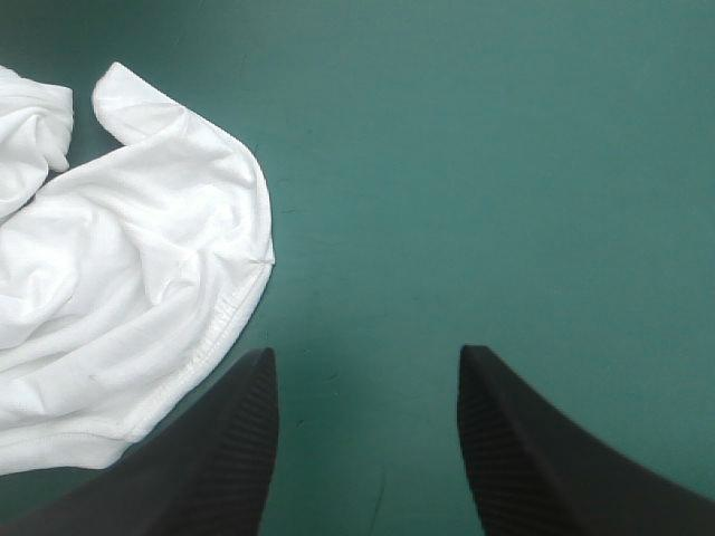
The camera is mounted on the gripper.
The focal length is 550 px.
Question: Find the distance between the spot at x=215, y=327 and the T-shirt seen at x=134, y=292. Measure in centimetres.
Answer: Around 5.2 centimetres.

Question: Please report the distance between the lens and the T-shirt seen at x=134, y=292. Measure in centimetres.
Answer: Around 32.6 centimetres.

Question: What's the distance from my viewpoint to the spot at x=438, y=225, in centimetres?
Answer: Around 36.1 centimetres.

